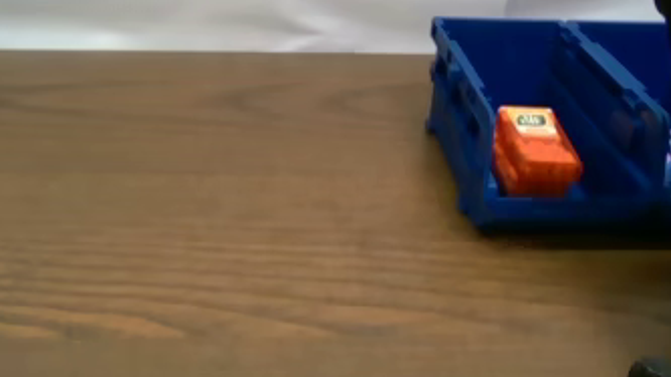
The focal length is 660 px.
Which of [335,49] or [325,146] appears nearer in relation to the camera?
[325,146]

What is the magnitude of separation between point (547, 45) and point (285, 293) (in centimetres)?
27.7

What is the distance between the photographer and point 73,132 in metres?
0.472

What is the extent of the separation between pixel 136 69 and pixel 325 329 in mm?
338

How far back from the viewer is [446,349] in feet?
1.079

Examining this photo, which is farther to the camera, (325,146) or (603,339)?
(325,146)

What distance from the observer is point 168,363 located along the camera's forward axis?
0.308 m

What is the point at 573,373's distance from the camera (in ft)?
1.060

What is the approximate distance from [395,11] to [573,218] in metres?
0.282

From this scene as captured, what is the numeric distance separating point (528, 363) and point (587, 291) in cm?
7.0

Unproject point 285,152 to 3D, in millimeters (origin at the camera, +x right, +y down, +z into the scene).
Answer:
(-37, -26, 469)

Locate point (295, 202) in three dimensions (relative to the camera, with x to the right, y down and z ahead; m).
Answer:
(-0.027, 0.009, 0.418)

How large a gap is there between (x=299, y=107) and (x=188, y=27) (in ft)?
0.488

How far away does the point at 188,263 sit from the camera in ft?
1.202

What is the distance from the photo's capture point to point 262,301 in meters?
0.347

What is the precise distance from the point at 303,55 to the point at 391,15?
0.089m

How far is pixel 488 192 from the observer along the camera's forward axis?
0.378 meters

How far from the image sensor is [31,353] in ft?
1.004

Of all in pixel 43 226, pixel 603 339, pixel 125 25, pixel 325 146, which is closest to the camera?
pixel 603 339

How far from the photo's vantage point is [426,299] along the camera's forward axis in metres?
0.357

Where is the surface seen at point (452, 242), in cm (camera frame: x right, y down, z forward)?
(6.9, 3.2, 39.6)

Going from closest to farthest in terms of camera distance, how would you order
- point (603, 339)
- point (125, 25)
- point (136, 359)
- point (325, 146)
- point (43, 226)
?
1. point (136, 359)
2. point (603, 339)
3. point (43, 226)
4. point (325, 146)
5. point (125, 25)

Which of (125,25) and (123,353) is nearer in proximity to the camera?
(123,353)
